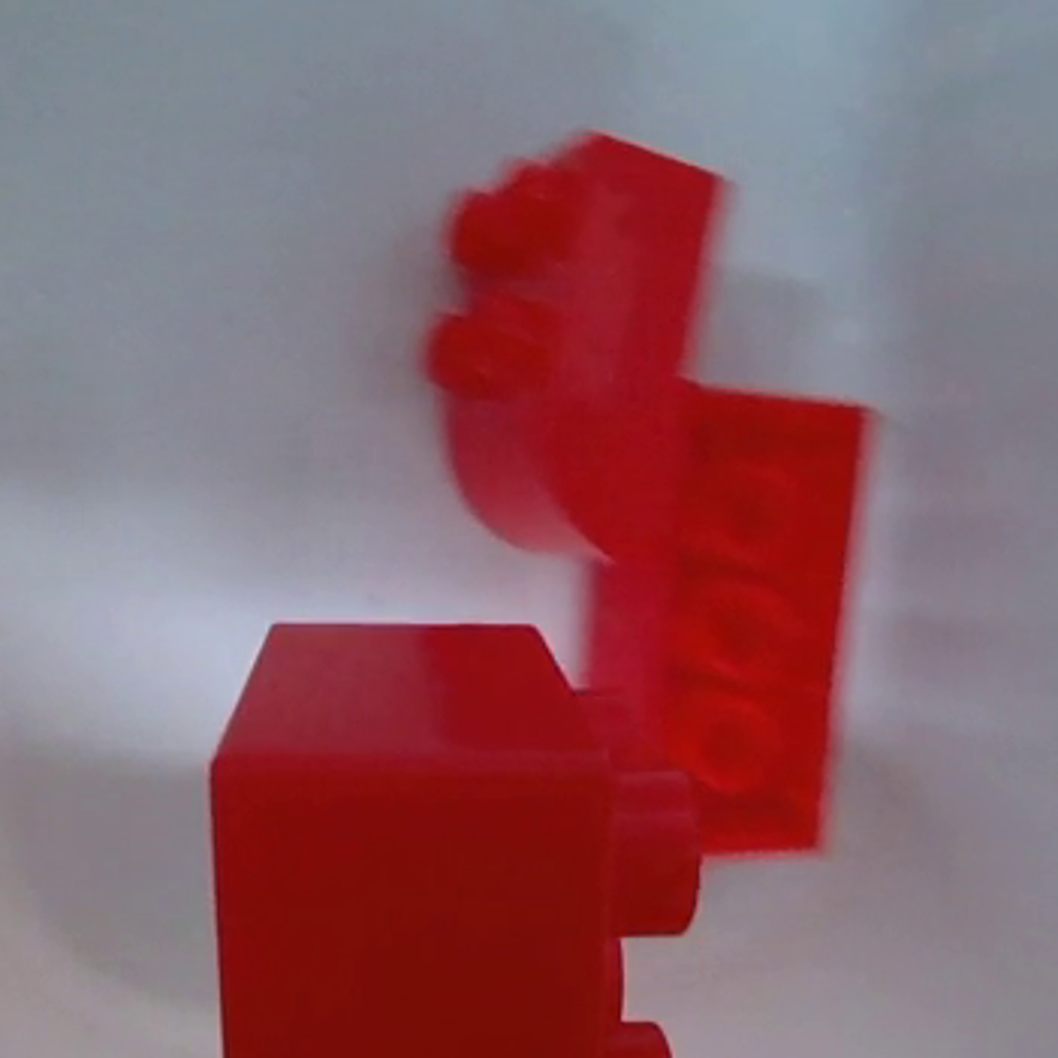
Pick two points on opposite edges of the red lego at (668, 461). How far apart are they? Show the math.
True span ≈ 8.4 cm
Edges: (497, 188), (831, 722)
Span in pixels = √((831 - 497)² + (722 - 188)²) = 630 px
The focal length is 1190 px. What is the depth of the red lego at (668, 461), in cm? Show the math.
Depth = focal length × true span / span in pixels = 1190 × 8.4 / 630 = 15.9 cm
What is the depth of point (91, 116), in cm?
14.1
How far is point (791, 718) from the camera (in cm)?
16.5
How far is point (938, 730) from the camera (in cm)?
17.6
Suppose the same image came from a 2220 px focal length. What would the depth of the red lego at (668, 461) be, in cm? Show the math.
Depth = focal length × true span / span in pixels = 2220 × 8.4 / 630 = 29.6 cm
